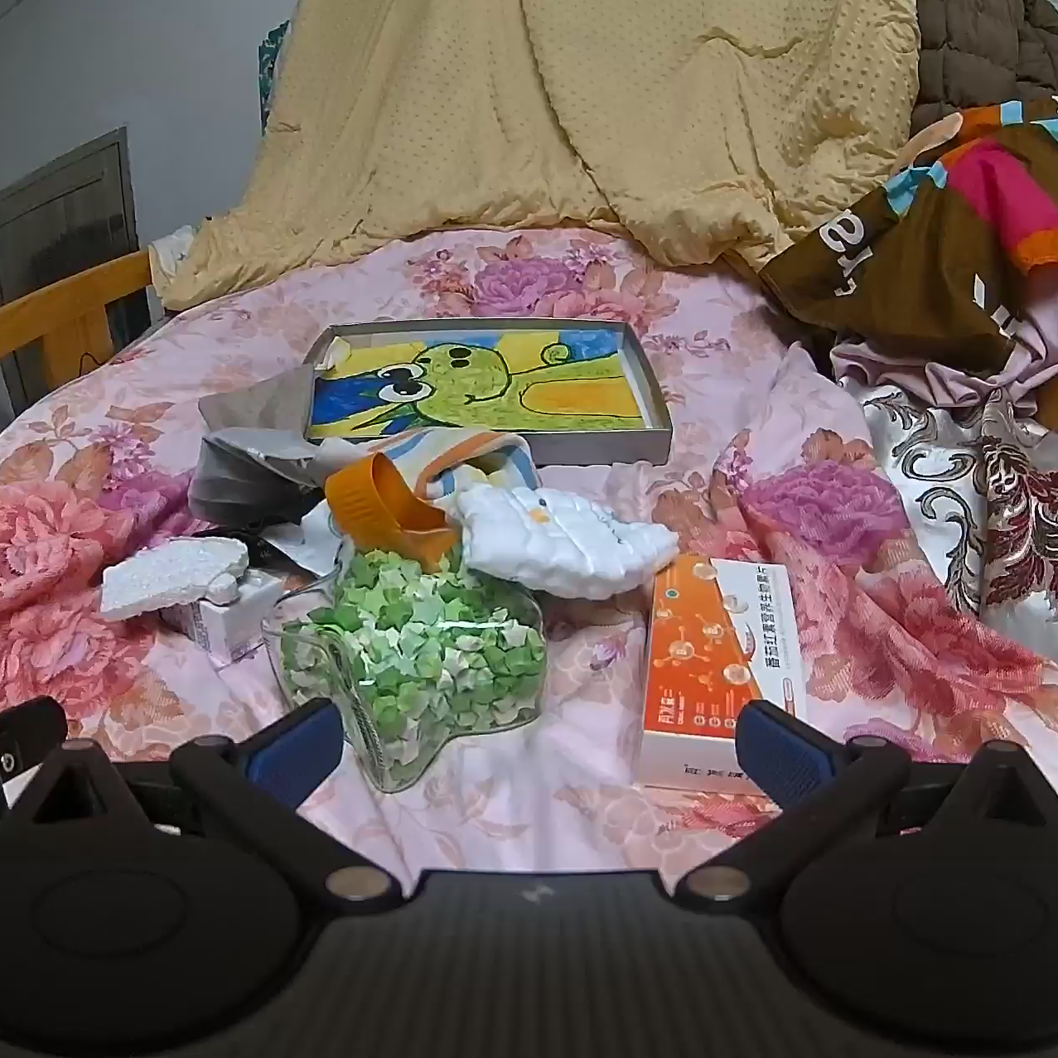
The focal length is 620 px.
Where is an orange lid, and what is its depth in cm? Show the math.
Pixel: (381, 501)
Edge pixels: (340, 470), (437, 567)
Size in pixels = sqrt((437 - 340)^2 + (567 - 470)^2) = 137 px
True size ≈ 8.1 cm
Distance = focal length * true size / size in pixels = 620 * 8.1 / 137 = 36.7 cm
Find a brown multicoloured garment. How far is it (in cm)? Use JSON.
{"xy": [971, 228], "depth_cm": 40.5}
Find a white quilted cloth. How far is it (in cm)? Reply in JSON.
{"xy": [575, 537], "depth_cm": 31.9}
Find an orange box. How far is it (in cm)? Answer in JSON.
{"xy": [713, 659], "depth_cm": 27.7}
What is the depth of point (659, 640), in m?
0.289
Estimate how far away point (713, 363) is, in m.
0.637
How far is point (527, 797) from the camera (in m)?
0.261
